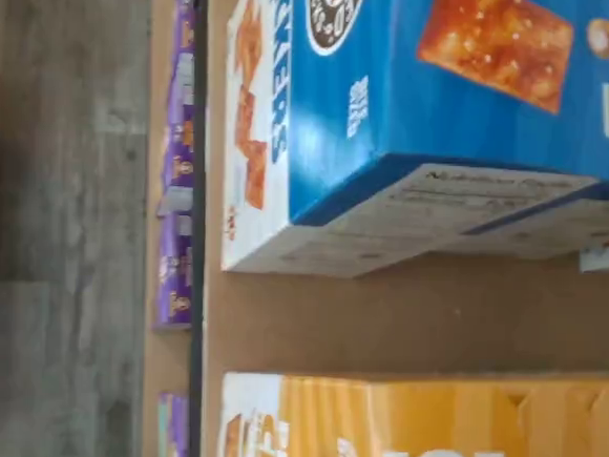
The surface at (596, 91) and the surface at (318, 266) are 0.173 m apart.
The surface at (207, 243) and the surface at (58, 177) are 0.770 m apart.
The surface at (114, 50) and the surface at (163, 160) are 0.334 m apart.
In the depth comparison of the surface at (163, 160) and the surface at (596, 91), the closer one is the surface at (596, 91).
